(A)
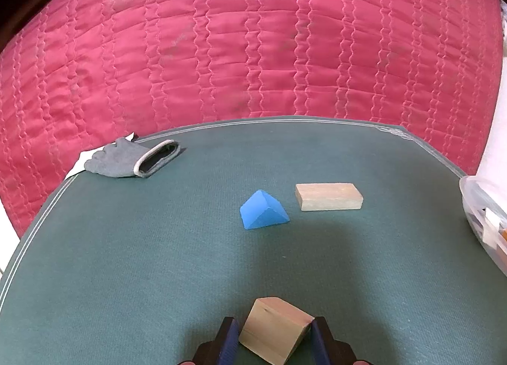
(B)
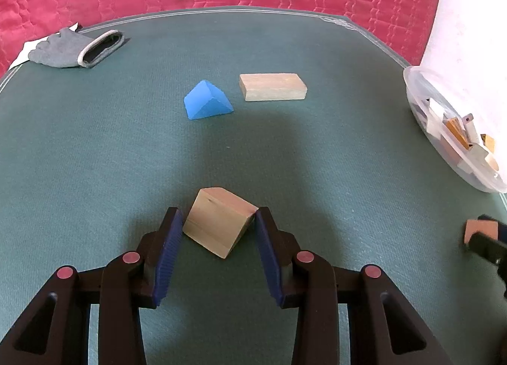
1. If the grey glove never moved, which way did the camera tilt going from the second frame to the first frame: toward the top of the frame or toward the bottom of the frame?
toward the top of the frame
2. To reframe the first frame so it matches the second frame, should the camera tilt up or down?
down
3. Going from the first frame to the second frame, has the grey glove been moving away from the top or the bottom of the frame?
the bottom
